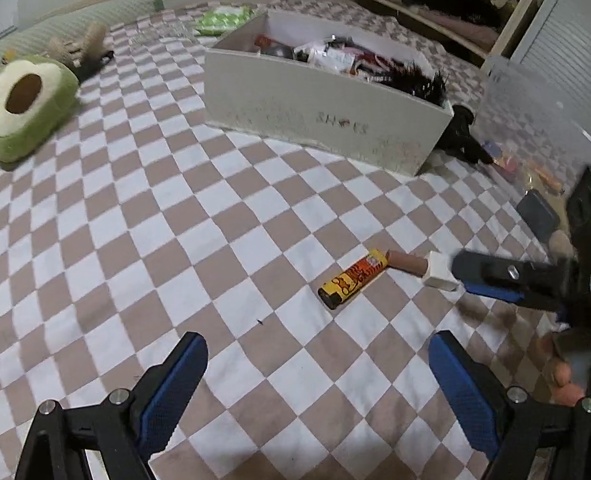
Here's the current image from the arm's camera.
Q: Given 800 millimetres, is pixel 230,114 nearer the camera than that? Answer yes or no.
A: Yes
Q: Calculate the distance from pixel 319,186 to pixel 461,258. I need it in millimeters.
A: It's about 211 millimetres.
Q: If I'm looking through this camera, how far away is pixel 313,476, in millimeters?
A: Around 162 millimetres.
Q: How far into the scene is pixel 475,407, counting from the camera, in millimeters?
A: Close to 64 millimetres.
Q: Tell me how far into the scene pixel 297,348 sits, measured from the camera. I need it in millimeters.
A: Estimated at 221 millimetres.
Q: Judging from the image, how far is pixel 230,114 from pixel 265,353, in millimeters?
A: I'd say 294 millimetres.
